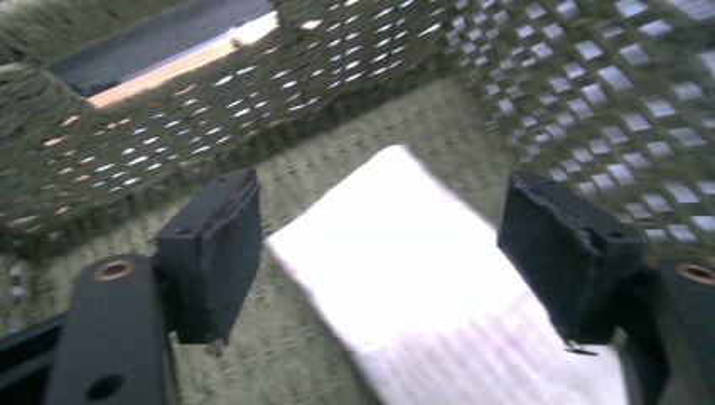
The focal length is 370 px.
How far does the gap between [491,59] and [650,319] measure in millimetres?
143

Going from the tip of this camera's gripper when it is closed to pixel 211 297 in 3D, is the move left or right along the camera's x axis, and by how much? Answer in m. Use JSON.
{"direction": "left", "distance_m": 0.041}

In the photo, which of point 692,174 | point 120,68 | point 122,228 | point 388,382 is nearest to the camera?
point 692,174

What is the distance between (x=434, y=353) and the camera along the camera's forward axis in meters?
0.159

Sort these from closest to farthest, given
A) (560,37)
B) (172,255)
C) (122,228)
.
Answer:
(172,255), (560,37), (122,228)

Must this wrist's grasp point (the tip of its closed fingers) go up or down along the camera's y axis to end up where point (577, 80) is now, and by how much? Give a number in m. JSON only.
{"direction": "up", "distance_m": 0.047}

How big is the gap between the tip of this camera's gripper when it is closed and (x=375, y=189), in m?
0.071

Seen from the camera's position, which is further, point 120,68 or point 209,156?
point 120,68

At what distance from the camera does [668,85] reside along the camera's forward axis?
10.5cm

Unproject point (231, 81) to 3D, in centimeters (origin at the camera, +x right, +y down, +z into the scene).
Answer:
(-5.7, -5.4, 16.4)

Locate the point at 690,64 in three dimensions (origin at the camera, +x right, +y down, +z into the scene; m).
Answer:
(0.090, -0.037, 0.098)

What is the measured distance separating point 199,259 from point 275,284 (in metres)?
0.117

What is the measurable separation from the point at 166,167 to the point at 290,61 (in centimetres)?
9.0

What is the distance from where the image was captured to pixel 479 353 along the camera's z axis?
0.156m

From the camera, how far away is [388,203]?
7.06 inches

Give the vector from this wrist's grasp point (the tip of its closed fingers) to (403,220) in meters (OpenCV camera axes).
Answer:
(0.012, 0.006, 0.065)

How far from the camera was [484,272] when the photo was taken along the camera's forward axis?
162 mm

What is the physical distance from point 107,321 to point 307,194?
0.142 meters

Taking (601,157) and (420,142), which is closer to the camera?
(601,157)

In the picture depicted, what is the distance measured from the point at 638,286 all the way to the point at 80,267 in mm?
239

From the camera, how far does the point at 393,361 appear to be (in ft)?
0.528

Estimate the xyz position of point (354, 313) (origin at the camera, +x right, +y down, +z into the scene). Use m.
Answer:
(-0.001, 0.051, 0.170)

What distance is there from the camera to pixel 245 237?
96mm

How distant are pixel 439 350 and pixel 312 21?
0.496 feet

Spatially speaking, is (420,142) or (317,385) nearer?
(317,385)

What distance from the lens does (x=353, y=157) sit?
20.3 cm

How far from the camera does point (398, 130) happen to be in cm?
20.6
